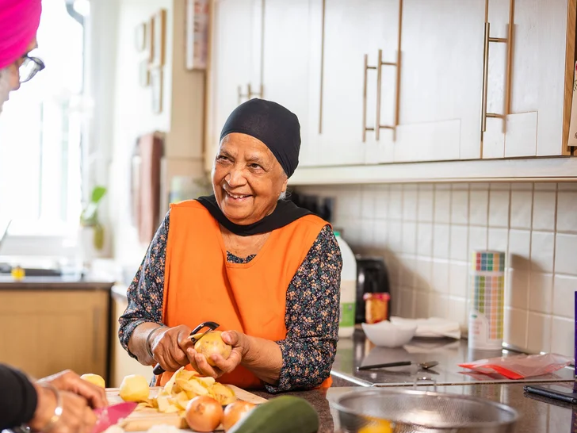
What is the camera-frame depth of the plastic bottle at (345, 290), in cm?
245.3
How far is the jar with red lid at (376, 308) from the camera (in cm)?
250.2
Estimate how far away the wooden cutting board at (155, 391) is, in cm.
126.9
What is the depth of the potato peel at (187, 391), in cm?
133.3
